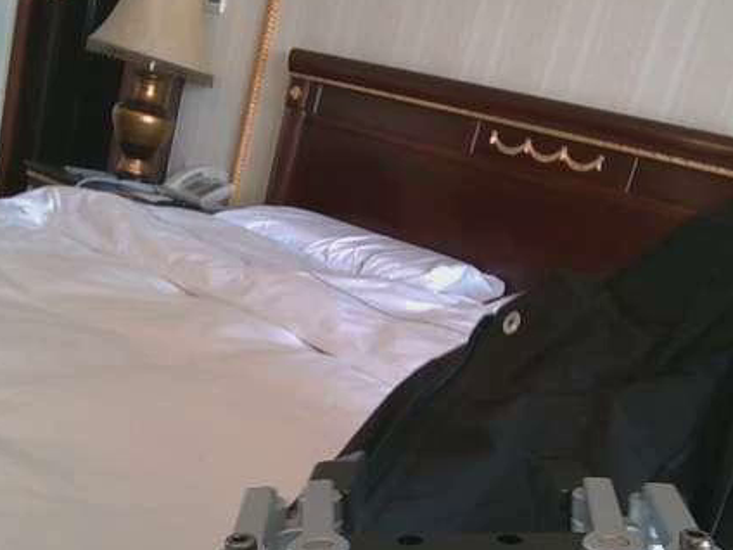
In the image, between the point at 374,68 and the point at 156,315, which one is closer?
the point at 156,315

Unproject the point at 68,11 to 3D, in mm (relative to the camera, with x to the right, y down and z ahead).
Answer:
(-1434, -1269, 3452)

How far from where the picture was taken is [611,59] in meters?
1.913

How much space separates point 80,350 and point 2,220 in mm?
794

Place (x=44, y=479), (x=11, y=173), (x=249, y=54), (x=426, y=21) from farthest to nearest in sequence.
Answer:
1. (x=11, y=173)
2. (x=249, y=54)
3. (x=426, y=21)
4. (x=44, y=479)

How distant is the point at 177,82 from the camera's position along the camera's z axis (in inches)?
110.31

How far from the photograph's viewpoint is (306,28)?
8.137ft

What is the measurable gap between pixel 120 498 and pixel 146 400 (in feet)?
0.615

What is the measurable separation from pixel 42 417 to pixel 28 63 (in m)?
3.287

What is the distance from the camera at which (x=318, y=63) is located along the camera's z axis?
2361 mm

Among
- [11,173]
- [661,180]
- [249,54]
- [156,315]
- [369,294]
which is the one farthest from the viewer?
[11,173]

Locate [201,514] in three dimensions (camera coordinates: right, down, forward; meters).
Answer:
(-0.139, 0.202, 0.570)

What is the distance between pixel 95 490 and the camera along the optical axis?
56.3cm

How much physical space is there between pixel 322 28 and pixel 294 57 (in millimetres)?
150

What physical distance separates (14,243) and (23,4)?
2.600 m

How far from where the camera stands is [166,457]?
641mm

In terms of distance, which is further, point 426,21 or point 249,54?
point 249,54

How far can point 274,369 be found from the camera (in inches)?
35.99

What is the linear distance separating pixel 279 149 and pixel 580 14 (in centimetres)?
108.9

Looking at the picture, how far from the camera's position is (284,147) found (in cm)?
244.8

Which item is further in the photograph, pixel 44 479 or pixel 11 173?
pixel 11 173

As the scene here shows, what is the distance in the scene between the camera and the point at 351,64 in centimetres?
229.6

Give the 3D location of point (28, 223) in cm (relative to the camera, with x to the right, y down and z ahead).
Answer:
(-74.2, -11.0, 155.3)
